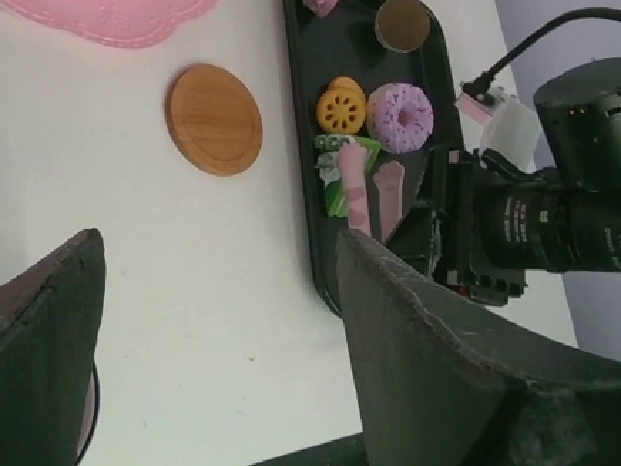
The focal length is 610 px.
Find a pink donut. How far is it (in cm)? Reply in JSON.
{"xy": [398, 110], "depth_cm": 57.9}
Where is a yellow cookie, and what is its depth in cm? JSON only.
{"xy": [342, 103], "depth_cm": 55.5}
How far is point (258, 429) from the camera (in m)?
0.43
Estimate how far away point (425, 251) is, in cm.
41.1
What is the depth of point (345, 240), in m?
0.14
